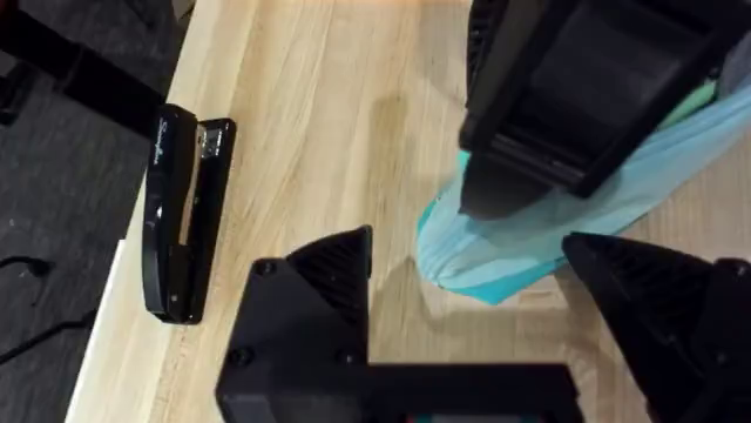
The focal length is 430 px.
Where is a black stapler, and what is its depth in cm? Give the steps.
Position in the image: (182, 212)
Edges: (160, 320), (197, 119)
Apparent size = √((197 - 160)² + (320 - 119)²) = 204 px
True size ≈ 16.9 cm
Distance from the camera = focal length × true size / apparent size = 430 × 16.9 / 204 = 35.6 cm
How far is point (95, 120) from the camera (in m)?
1.92
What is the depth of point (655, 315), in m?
0.16
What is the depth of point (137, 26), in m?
2.02
